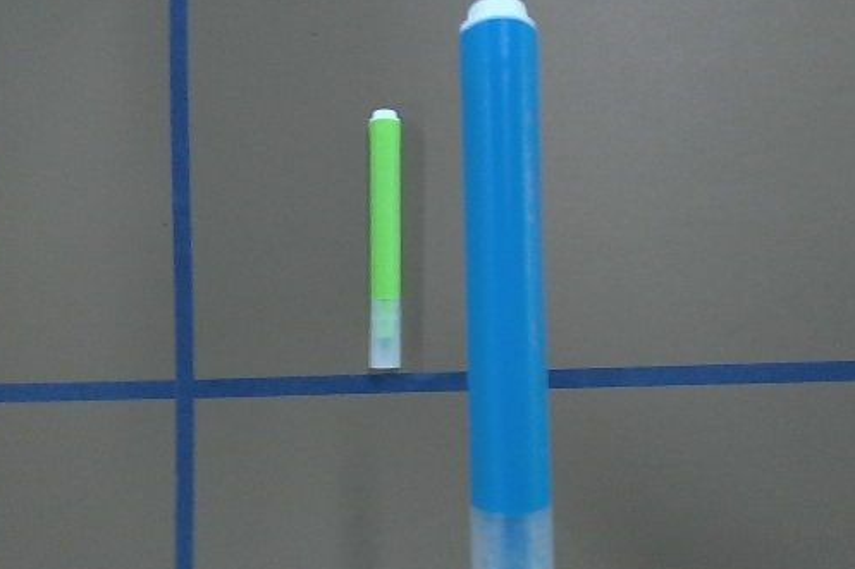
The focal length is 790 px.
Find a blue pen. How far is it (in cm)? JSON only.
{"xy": [501, 85], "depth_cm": 14.2}
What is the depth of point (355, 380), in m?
0.41
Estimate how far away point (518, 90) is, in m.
0.14
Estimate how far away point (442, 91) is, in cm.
40.5
